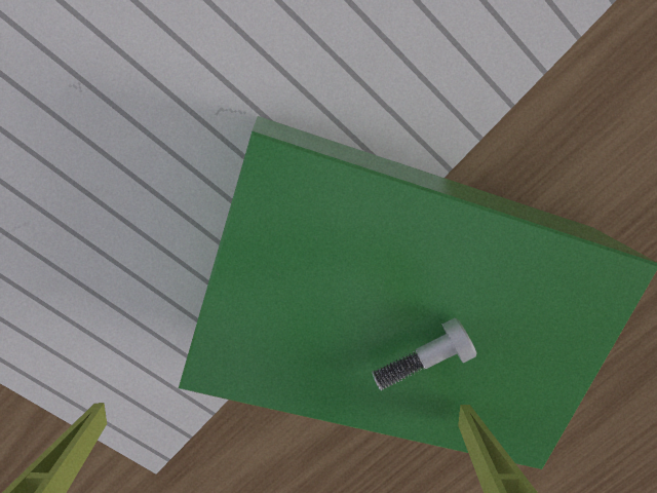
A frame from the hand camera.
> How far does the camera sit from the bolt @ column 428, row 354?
5.4 inches.
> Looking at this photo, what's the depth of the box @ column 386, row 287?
5.4 inches.
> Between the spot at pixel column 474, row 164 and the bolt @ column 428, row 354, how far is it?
2.5 inches.
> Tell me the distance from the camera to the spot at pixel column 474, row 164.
6.5 inches.
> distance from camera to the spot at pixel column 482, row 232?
5.3 inches.
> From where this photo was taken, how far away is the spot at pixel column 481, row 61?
6.1 inches.
